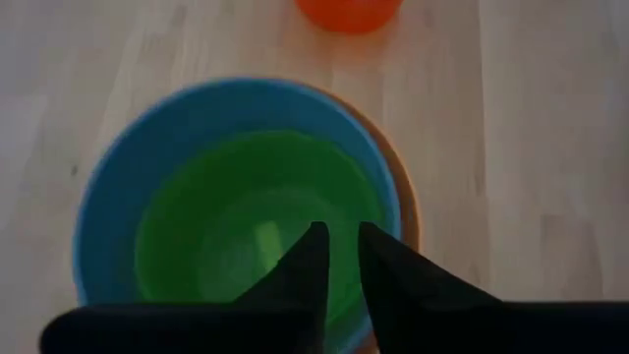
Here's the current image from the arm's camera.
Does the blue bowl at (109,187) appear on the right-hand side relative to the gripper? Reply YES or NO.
NO

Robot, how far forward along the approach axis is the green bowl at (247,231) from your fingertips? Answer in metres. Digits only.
0.094

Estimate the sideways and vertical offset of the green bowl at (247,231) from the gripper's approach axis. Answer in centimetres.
left by 5.8 / down by 5.1

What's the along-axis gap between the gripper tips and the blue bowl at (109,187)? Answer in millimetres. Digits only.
49

